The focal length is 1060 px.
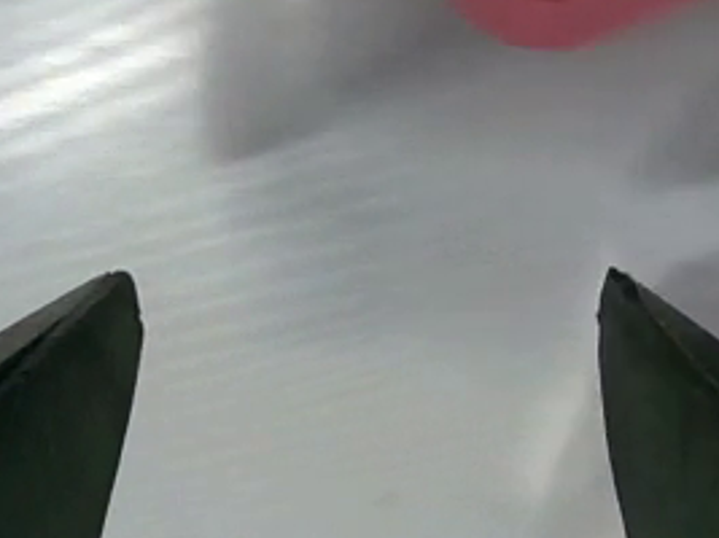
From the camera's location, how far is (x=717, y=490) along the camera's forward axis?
0.092m

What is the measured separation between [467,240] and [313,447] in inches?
2.25

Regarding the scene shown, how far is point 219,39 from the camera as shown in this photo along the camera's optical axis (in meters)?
0.154

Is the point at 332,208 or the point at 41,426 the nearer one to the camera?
the point at 41,426

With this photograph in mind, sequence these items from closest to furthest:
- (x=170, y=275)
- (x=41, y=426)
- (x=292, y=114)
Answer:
1. (x=41, y=426)
2. (x=292, y=114)
3. (x=170, y=275)

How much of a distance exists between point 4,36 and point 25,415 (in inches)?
2.84

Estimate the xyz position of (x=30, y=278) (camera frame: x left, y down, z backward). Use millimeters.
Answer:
(57, 1, -187)

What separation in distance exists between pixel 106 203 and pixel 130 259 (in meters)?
0.012

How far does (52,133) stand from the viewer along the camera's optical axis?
0.167 metres

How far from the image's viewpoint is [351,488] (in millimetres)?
212

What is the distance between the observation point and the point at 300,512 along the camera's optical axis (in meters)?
0.218

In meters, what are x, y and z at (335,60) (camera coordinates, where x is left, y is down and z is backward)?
(0.004, -0.031, -0.154)

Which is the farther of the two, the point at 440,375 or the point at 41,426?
the point at 440,375

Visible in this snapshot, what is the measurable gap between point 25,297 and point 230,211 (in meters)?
0.043

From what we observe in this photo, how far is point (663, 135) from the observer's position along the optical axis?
0.157m

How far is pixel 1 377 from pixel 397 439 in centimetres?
10.7

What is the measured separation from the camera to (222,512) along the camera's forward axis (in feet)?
0.722

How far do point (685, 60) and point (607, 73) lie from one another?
0.011 metres

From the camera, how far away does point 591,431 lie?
0.643ft

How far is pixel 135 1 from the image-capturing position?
0.152 m

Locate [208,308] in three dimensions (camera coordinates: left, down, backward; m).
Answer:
(0.026, 0.006, -0.187)

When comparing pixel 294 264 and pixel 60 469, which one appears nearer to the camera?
pixel 60 469

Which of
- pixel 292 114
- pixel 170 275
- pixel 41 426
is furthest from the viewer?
pixel 170 275
